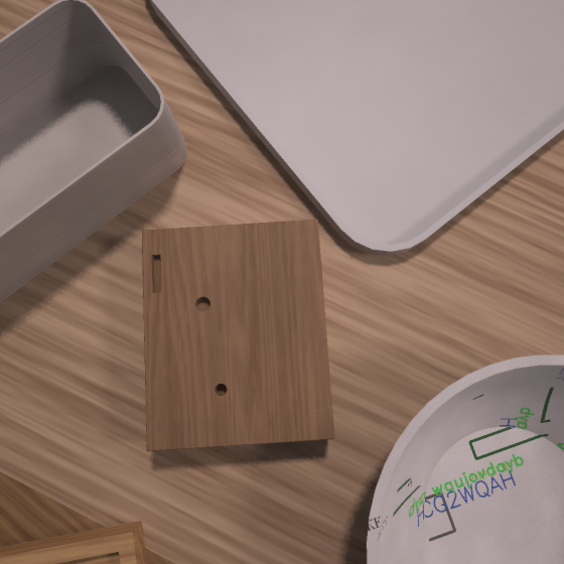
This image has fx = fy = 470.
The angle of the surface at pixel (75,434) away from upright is 90 degrees.
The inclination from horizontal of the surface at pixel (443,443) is 51 degrees.
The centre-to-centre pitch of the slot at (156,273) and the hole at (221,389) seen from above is 7 centimetres.
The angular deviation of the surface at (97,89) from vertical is 90 degrees.
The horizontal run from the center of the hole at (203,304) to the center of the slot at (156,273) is 3 centimetres.
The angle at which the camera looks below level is 82 degrees.
